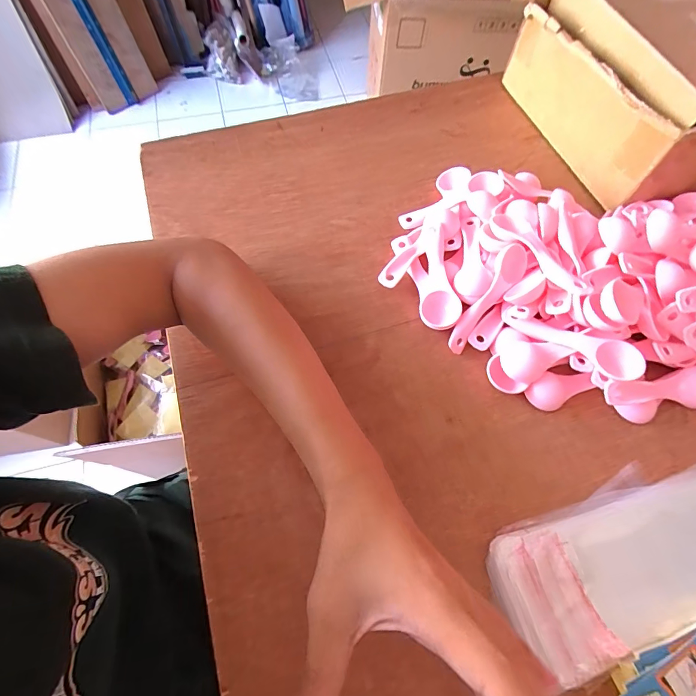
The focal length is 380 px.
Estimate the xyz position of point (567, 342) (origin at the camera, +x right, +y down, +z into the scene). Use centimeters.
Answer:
(19.5, -0.5, 34.1)

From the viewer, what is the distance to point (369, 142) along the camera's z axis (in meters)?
0.494

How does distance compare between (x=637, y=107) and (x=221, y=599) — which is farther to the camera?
(x=637, y=107)

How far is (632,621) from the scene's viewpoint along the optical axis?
262 mm

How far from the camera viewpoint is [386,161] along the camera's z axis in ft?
1.582

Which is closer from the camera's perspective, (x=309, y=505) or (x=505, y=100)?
(x=309, y=505)

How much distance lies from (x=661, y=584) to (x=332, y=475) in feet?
0.822

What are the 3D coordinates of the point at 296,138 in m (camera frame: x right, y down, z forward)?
(-0.067, -0.273, 0.499)

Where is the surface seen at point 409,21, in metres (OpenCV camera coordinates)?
(0.273, -1.436, 1.694)

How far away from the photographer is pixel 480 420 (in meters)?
0.338

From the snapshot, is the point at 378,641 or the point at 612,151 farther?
the point at 612,151

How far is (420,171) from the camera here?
1.550ft

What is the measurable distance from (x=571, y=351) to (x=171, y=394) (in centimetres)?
85.4

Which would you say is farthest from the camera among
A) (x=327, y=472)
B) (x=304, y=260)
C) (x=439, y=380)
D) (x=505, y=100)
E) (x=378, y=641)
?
(x=505, y=100)

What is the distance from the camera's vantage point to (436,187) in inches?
17.96

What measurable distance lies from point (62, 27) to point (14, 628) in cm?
277.8

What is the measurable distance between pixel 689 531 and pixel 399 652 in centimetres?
23.3

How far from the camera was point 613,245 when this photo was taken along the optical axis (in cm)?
35.0

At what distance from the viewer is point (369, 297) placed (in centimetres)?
39.2

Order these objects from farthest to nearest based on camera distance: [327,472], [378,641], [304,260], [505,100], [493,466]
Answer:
[505,100], [304,260], [493,466], [378,641], [327,472]

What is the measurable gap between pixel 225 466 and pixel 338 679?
172 mm

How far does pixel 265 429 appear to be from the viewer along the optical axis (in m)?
0.331

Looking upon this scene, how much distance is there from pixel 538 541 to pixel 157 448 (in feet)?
2.775
